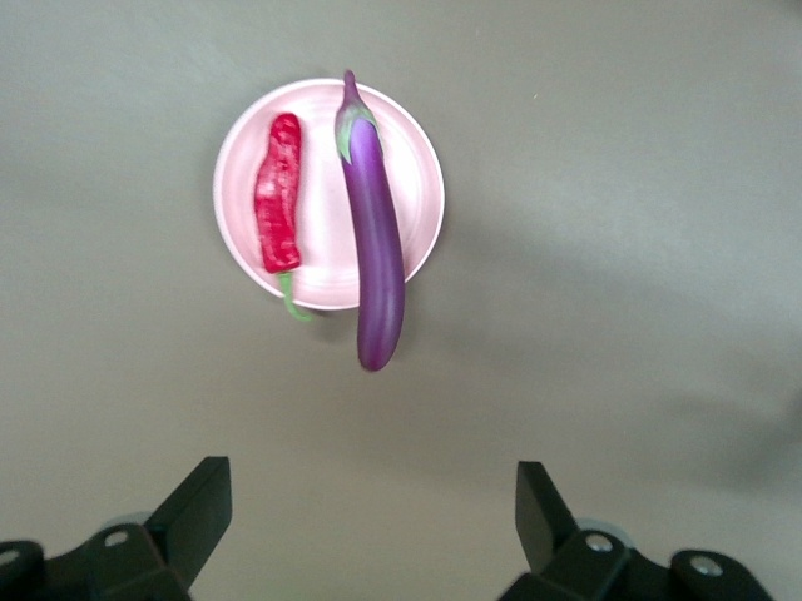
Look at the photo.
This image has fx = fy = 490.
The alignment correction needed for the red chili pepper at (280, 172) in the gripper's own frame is 3.7 inches left and 6.0 inches up.
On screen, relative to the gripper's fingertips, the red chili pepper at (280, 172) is higher.
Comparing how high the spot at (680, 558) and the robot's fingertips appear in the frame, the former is lower.
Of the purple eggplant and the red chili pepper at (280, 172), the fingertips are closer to the purple eggplant.
